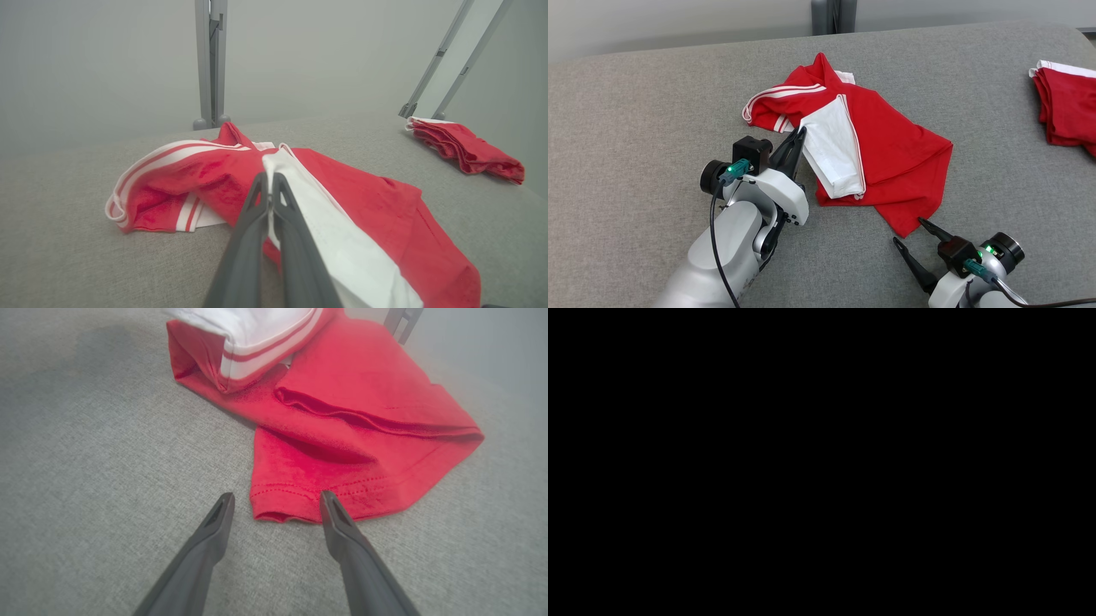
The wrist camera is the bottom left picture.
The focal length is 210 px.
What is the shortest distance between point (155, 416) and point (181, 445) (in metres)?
0.033

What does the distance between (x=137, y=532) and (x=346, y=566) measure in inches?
3.79

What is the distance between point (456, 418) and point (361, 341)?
9.8 centimetres

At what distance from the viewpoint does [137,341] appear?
7.36 inches

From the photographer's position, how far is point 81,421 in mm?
134

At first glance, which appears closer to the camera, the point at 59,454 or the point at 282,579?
the point at 282,579

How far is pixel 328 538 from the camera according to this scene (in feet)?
0.288

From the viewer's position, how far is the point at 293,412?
13.5 cm

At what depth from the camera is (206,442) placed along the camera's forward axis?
13.0cm

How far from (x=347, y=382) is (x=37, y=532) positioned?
202 mm

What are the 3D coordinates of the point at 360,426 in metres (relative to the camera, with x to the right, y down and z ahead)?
(0.059, -0.024, 0.140)

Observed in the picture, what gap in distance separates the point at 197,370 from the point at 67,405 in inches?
3.61

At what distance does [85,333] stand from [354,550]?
28.5 cm

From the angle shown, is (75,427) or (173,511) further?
(75,427)

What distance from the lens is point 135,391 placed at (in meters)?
0.150

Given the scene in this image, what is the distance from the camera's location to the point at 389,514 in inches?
4.28

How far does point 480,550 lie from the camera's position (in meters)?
0.104

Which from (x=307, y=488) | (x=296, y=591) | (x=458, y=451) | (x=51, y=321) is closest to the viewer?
(x=296, y=591)

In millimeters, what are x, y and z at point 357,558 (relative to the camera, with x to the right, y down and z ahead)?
(28, 31, 69)

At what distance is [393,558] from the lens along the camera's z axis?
0.327ft

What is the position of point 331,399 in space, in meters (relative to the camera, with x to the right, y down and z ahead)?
(0.039, -0.041, 0.137)

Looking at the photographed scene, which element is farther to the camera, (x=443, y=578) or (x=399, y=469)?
(x=399, y=469)

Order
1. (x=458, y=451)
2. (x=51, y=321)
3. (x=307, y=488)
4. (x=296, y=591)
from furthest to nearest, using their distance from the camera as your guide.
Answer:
(x=51, y=321) > (x=458, y=451) > (x=307, y=488) > (x=296, y=591)
